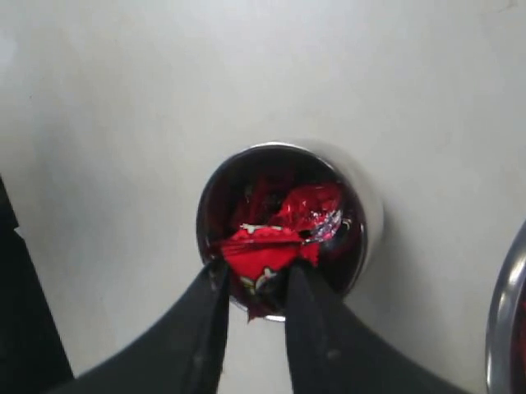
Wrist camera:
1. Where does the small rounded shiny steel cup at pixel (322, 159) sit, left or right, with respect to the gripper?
Right.
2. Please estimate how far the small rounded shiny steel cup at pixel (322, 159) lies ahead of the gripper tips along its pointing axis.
3.5 centimeters.
